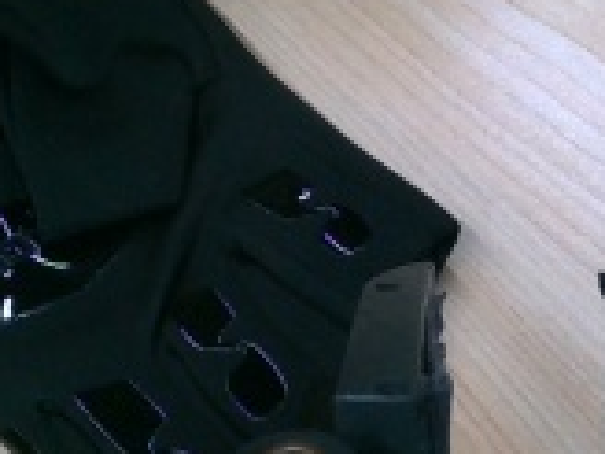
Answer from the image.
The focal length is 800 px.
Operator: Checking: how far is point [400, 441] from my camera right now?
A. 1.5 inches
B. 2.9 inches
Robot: B
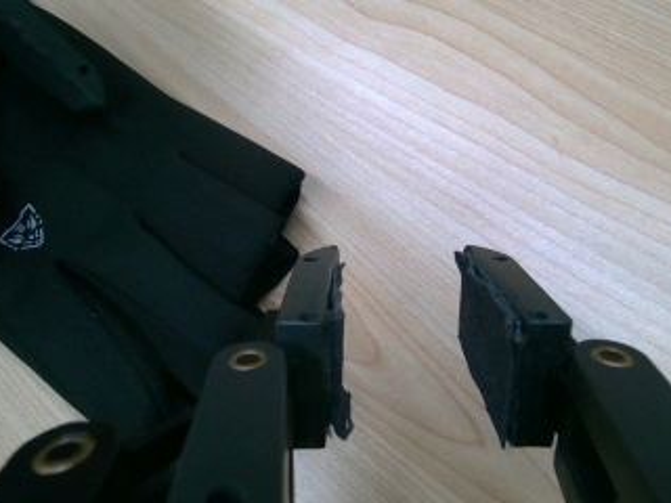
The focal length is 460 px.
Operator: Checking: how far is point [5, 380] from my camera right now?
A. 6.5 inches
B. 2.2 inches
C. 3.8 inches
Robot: A
